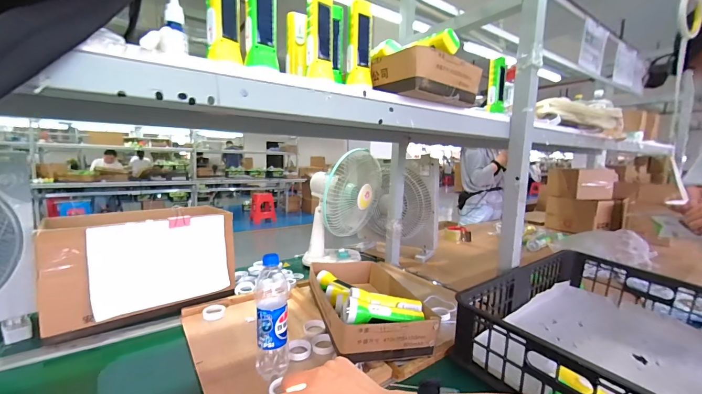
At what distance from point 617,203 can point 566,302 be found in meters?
1.792

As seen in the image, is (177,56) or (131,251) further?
(131,251)

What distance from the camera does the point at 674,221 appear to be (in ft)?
3.200

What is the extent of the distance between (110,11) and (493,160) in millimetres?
2193

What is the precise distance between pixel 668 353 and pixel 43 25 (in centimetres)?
123.9

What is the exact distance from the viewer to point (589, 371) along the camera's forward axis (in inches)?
17.49

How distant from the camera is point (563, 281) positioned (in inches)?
39.00

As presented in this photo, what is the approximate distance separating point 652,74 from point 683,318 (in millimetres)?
688

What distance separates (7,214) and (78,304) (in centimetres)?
26.2

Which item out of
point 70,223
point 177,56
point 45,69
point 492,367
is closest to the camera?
point 45,69

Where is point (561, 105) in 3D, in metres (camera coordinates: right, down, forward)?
(0.742, -0.324, 1.080)

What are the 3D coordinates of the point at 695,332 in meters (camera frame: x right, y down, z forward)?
(0.862, 0.339, 0.766)

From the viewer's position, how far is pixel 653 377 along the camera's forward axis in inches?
24.99

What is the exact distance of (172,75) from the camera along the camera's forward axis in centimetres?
36.7

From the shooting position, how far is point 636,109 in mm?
2149

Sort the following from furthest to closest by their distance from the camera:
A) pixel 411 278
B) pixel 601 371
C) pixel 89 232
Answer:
pixel 411 278, pixel 89 232, pixel 601 371

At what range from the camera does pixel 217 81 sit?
0.397 meters

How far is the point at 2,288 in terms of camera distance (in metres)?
0.704

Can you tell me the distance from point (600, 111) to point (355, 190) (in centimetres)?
93.7

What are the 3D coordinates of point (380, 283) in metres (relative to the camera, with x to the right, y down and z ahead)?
(0.093, 0.273, 0.963)

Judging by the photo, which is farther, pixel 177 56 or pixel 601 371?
pixel 601 371

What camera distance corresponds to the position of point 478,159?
2.196m
